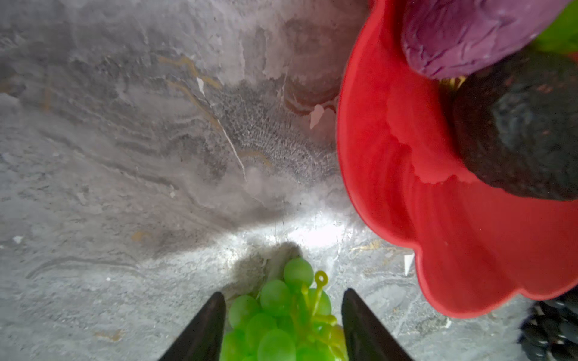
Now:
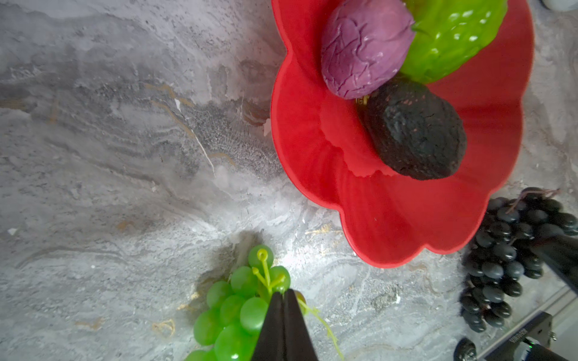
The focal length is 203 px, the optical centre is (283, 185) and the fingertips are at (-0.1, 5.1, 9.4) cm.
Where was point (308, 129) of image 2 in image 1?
[373, 122]
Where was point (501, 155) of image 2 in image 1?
out of view
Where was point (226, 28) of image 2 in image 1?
out of view
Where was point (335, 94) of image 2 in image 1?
[416, 71]
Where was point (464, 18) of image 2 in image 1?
out of view
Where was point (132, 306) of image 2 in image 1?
[152, 320]
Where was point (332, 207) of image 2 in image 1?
[407, 245]
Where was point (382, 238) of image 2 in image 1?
[460, 278]
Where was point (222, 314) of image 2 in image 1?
[247, 338]
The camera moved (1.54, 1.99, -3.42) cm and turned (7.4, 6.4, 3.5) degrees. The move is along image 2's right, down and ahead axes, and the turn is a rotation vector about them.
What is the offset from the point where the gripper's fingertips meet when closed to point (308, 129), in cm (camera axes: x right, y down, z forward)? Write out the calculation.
In image 1: (373, 122)
Lens distortion: small
With the camera's turn undone = (373, 122) rotated by (-7.4, -6.4, -3.5) degrees = (342, 147)
Shift in x = 342 - 308 = 34 px
Pixels from centre = 342 - 283 = 59 px
Depth = (focal length * move right - pixels from centre * move ahead) / shift = (203 * 1.54 - 59 * (-3.42)) / 34 = (312.62 - (-201.78)) / 34 = 514.4 / 34 = 15.1 cm
Right of the camera: about 1.9 cm
Down from the camera: about -3.9 cm
Offset = (right, down, depth) - fingertips = (1.9, -3.9, 15.1) - (-0.1, 5.1, 9.4) = (2.0, -9.0, 5.7) cm
Between the fingers? no
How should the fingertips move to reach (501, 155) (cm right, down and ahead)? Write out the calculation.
In image 1: out of view, so can't triangulate
Depth: about 19.3 cm
Right of the camera: about 20.9 cm
Down from the camera: about -2.7 cm
Offset = (right, down, depth) - fingertips = (20.9, -2.7, 19.3) - (-0.1, 5.1, 9.4) = (21.0, -7.8, 9.9) cm
Between the fingers? no
